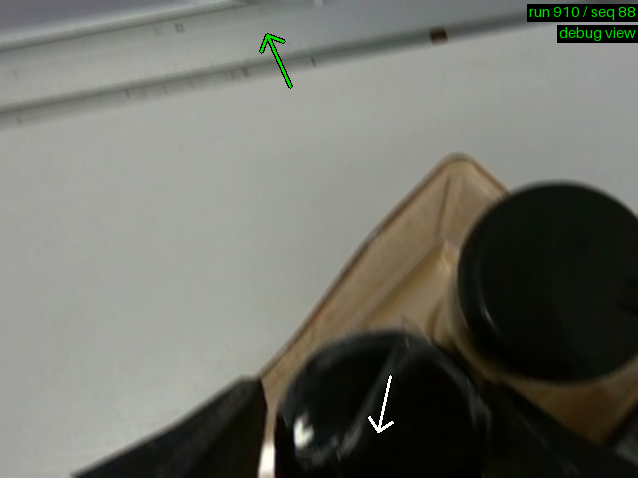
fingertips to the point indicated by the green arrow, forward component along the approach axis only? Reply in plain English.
The point indicated by the green arrow lies ahead of the gripper tips, along the gripper axis, by 6.6 in.
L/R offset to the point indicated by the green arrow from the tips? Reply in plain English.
The sideways correction needed to align the end effector with the point indicated by the green arrow is 1.7 in to the left.
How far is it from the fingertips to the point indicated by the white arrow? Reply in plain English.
Right now, the point indicated by the white arrow is 1.5 in from the gripper tips.
